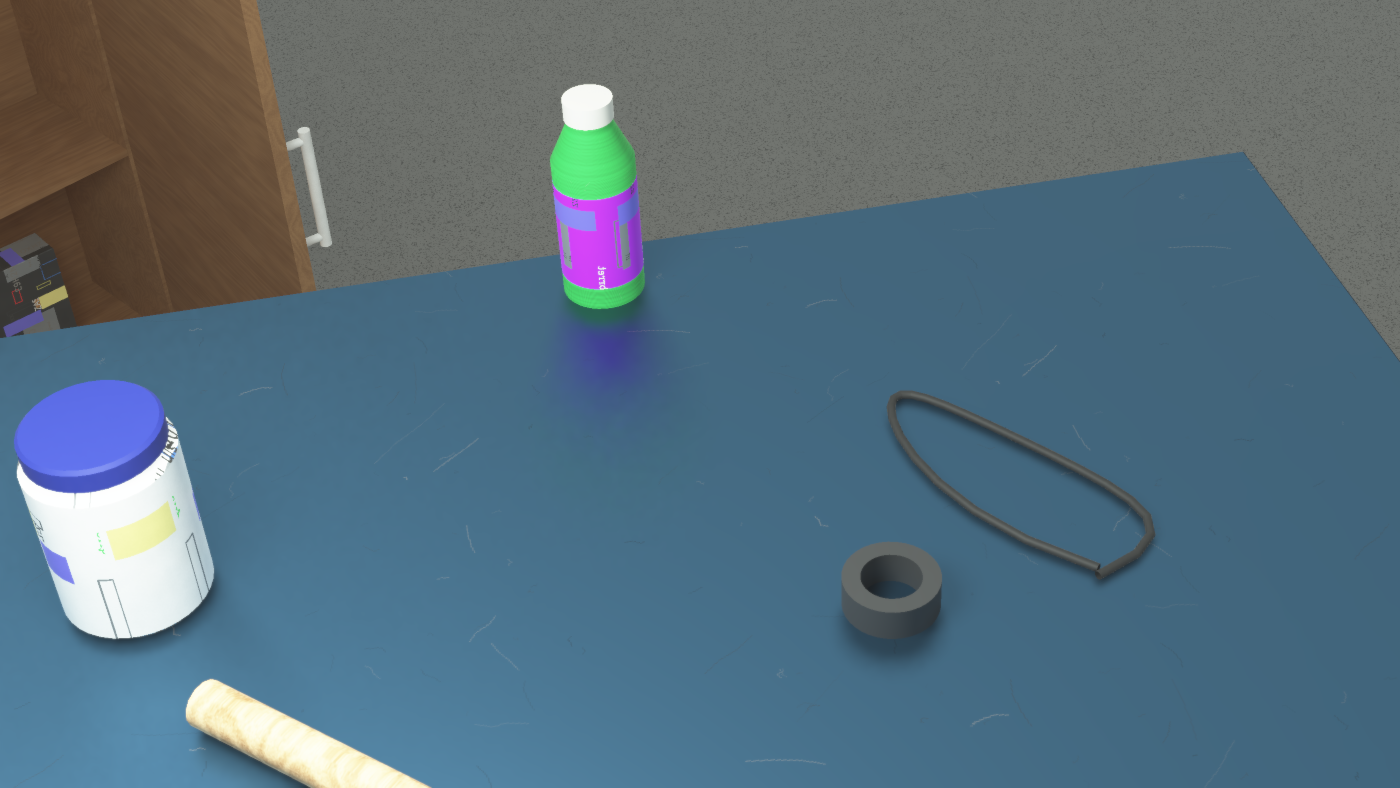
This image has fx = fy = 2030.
measured depth of the jar located at [113, 508] - 100 cm
distance camera to the bottle located at [596, 203] - 121 cm
sensor-to-pixel [129, 222] distance - 225 cm
real distance the jar located at [113, 508] to the bottle located at [596, 203] - 35 cm
